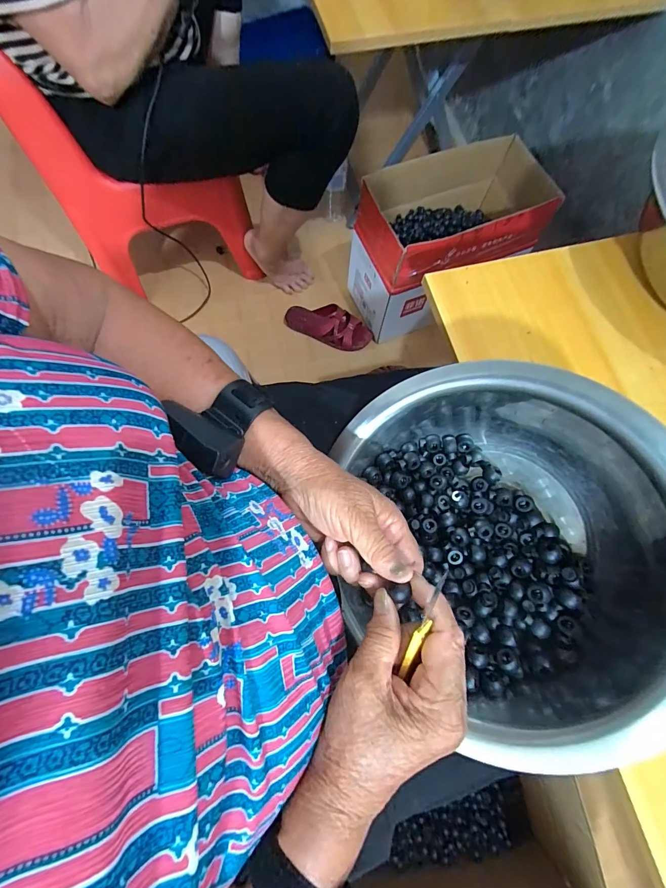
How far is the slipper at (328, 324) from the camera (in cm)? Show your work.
Edges: (290, 307), (370, 342)
Actual size across the view ≈ 23.8 cm
Size in pixels = sqrt((370 - 290)^2 + (342 - 307)^2) = 87 px
Focal length ≈ 350 px
Depth = focal length * actual size / size in pixels = 350 * 23.8 / 87 = 95.7 cm
